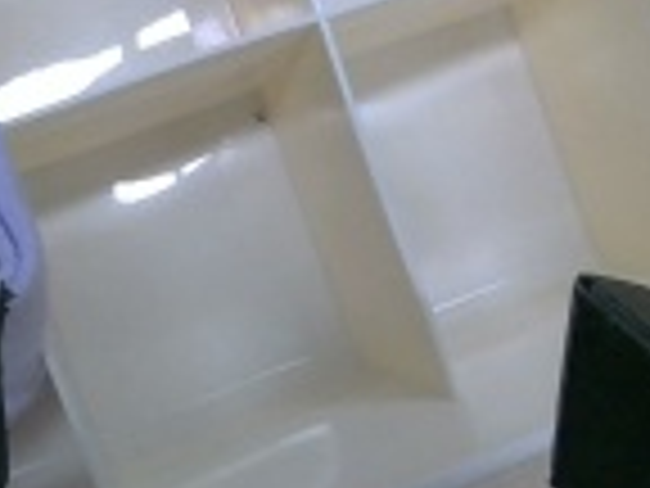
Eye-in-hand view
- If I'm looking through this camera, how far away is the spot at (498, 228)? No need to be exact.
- 21 centimeters
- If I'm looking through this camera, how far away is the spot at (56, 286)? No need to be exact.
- 19 centimeters
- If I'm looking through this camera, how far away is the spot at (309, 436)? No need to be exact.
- 17 centimeters
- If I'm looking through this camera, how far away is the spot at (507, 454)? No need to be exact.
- 13 centimeters
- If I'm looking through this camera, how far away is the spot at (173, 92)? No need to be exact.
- 17 centimeters
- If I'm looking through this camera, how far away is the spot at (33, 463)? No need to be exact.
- 18 centimeters
